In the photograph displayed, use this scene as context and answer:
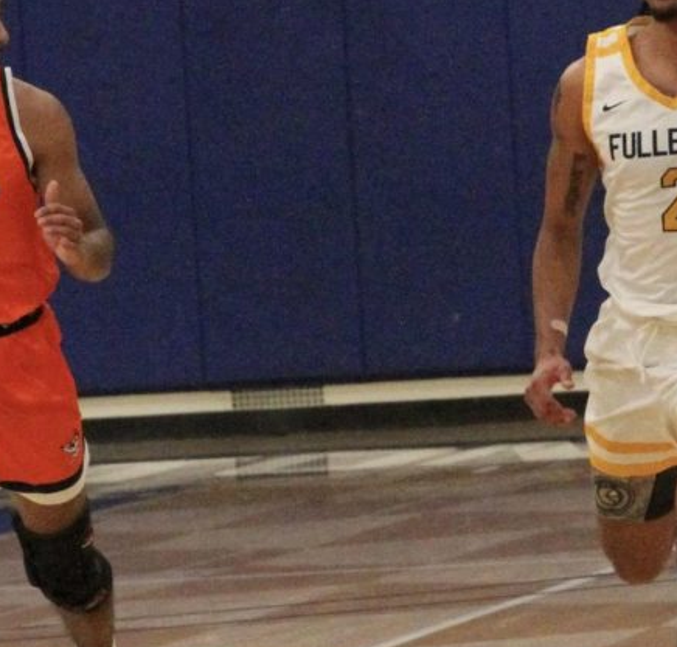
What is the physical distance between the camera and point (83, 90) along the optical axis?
86.5 ft

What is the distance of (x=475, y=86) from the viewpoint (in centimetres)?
2580

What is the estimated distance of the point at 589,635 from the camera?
49.0 feet

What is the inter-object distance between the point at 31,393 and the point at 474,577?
5920mm

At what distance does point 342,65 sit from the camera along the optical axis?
26.0 metres

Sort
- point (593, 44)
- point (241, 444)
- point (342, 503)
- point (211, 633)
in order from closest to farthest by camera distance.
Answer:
point (593, 44) → point (211, 633) → point (342, 503) → point (241, 444)

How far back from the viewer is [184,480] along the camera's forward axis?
2378 centimetres

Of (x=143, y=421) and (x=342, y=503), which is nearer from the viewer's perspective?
(x=342, y=503)

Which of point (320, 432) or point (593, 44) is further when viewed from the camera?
point (320, 432)

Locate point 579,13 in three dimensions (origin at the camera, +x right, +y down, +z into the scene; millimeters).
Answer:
(1104, -1420, 25503)

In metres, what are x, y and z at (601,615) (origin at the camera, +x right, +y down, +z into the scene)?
(0.73, 0.81, 15.57)

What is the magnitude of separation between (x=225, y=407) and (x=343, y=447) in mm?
1503

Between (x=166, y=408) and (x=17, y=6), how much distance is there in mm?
2052

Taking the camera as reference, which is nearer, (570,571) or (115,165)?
(570,571)

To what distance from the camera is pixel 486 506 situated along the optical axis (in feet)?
67.7

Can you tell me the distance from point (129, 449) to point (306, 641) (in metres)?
10.8

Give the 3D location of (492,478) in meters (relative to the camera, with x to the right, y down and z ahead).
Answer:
(0.62, 0.62, 22.28)

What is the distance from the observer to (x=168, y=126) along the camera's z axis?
86.3ft

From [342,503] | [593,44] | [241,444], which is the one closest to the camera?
[593,44]

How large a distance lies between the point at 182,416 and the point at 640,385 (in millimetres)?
15552

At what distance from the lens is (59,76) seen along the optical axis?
86.7 feet

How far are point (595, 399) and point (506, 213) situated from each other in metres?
14.5

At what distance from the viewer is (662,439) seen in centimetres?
1120
